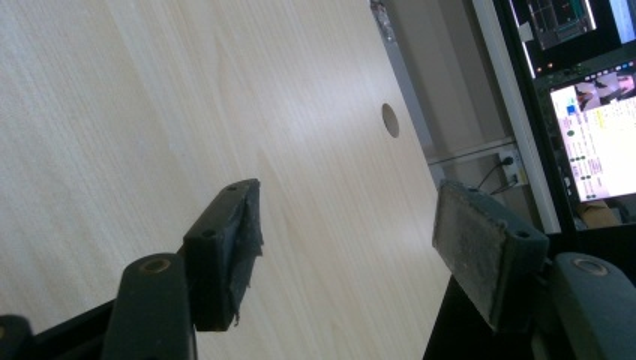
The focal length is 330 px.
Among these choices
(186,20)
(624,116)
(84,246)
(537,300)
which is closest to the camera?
(537,300)

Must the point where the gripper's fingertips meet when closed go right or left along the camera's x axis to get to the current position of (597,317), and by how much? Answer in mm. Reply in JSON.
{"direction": "right", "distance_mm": 36}

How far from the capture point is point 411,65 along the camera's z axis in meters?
1.548

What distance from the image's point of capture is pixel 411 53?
1.536m

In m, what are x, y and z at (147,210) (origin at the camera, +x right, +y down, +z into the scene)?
(-0.088, 0.016, 0.168)

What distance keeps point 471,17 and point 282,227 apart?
1503 mm

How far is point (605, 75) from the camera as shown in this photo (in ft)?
4.110

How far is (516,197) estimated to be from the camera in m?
1.229

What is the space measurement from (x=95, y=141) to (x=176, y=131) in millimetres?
44

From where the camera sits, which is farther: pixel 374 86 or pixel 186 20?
pixel 374 86

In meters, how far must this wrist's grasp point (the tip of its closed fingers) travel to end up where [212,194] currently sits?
0.116

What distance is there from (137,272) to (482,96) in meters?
1.543

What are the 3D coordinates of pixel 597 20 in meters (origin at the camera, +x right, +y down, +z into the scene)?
(1.082, -0.616, 1.252)

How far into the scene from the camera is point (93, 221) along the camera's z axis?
14.8 centimetres

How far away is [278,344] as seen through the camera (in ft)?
0.710

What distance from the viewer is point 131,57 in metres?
0.179

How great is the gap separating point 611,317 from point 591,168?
163.7 cm

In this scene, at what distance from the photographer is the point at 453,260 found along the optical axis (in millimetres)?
93

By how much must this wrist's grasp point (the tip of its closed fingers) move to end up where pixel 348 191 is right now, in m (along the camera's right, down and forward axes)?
(0.023, 0.005, 0.219)

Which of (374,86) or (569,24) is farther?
(569,24)

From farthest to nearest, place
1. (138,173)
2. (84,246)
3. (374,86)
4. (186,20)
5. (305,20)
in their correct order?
(374,86), (305,20), (186,20), (138,173), (84,246)

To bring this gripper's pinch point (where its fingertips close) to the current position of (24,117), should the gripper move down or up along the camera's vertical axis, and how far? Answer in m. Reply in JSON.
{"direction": "up", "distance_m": 0.033}

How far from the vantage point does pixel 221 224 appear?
74 mm

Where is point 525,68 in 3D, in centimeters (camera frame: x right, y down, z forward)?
(73.8, -39.6, 114.7)

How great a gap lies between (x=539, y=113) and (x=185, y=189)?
130.1cm

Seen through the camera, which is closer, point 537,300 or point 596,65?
point 537,300

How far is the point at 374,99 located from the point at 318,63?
120 millimetres
